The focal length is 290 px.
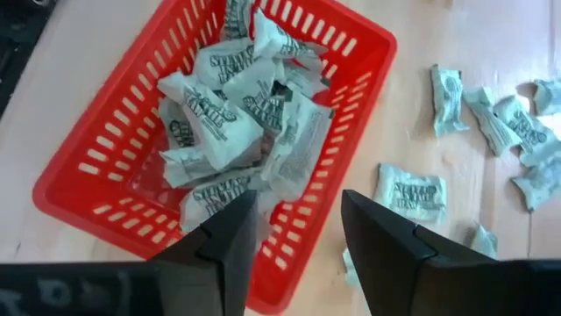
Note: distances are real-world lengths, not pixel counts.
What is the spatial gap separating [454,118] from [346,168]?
0.131 m

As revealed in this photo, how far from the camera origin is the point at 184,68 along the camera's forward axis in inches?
6.58

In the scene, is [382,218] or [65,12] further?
[65,12]

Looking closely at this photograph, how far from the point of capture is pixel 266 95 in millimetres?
159

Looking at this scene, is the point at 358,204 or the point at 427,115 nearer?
the point at 358,204

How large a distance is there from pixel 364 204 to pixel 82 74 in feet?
0.593

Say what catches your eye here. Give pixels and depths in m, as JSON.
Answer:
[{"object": "red basket", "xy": [88, 167], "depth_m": 0.128}]

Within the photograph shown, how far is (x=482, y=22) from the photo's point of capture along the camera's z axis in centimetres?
24.0

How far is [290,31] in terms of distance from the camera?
0.174 meters

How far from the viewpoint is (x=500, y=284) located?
4.3 centimetres

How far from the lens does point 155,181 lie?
168 millimetres

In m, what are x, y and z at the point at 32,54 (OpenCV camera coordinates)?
(-0.147, -0.061, 0.170)

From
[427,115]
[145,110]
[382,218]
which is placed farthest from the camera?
[427,115]

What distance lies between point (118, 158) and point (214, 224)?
0.099 meters

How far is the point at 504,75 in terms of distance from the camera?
235 millimetres

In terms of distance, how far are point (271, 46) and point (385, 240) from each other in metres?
0.117

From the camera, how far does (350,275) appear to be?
0.598ft

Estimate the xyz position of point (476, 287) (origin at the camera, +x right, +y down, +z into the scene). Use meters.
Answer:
(0.033, 0.022, 0.047)
